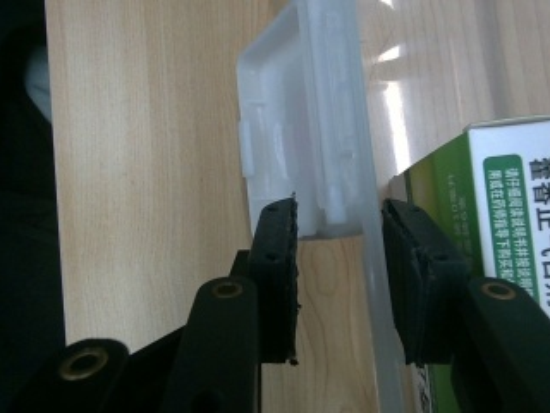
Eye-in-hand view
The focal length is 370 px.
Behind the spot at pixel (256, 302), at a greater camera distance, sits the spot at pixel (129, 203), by 5 inches.
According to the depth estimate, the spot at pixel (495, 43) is 7 inches from the camera.
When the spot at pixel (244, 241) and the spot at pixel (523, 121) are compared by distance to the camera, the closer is the spot at pixel (523, 121).
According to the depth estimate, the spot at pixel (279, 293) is 3 inches from the camera.
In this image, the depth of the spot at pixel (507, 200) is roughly 3 inches.
